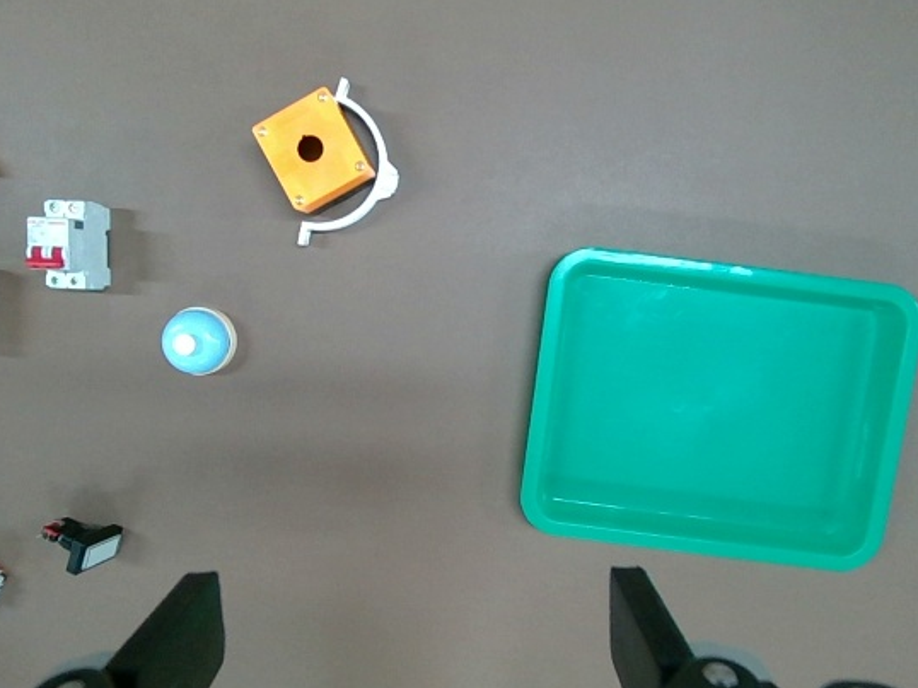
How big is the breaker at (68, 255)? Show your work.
Real span ≈ 7.8 cm
Endpoints: (68, 200), (68, 289)
Span in pixels = 289 − 200 = 89 px
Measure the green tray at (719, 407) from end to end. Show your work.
Real span ≈ 33.3 cm
Endpoints: (536, 387), (903, 432)
Span in pixels = √((903 − 536)² + (432 − 387)²) = 370 px
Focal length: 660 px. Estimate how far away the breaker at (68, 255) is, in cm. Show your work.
Distance from the camera = focal length × real span / span in pixels = 660 × 7.8 / 89 = 57.8 cm
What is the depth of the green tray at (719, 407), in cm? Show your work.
Distance from the camera = focal length × real span / span in pixels = 660 × 33.3 / 370 = 59.4 cm
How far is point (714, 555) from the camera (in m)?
0.63
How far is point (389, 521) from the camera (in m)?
0.64
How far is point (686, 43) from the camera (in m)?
0.58
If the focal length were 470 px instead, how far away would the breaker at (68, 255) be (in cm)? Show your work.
Distance from the camera = focal length × real span / span in pixels = 470 × 7.8 / 89 = 41.2 cm
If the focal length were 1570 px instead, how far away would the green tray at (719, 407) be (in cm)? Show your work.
Distance from the camera = focal length × real span / span in pixels = 1570 × 33.3 / 370 = 141.3 cm
